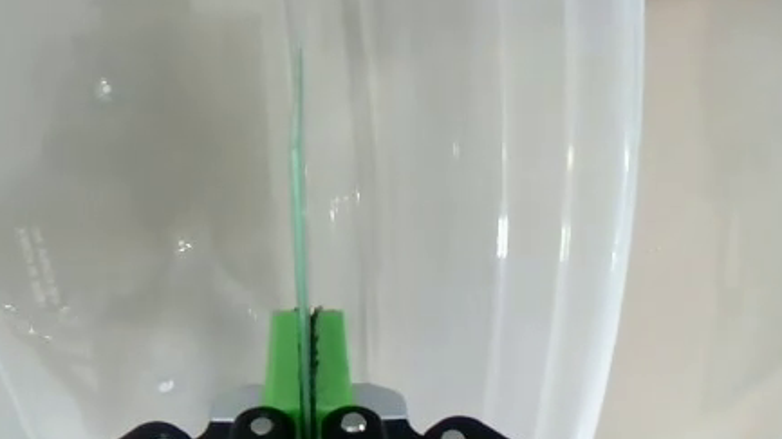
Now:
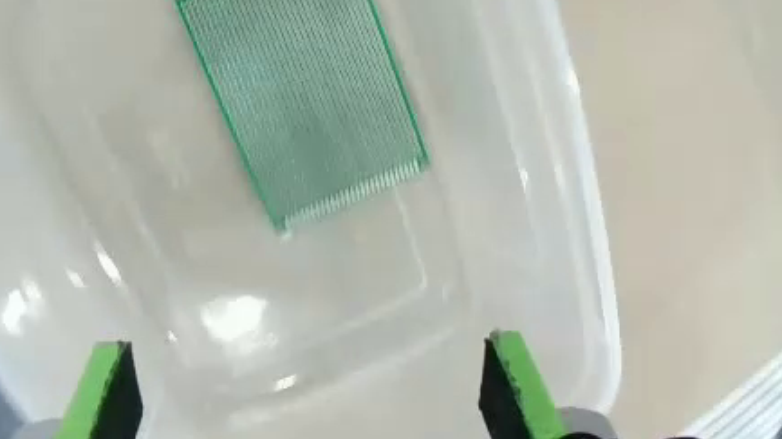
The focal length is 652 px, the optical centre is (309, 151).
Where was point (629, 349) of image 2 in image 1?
out of view
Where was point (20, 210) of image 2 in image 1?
out of view
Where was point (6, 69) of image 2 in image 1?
out of view
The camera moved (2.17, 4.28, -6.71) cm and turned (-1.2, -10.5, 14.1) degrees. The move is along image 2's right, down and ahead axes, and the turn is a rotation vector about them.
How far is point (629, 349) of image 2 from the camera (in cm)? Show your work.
Same point in image 1: out of view, so can't triangulate
Depth: about 36.9 cm
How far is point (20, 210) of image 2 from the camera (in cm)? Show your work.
Same point in image 1: out of view, so can't triangulate
Depth: about 27.1 cm
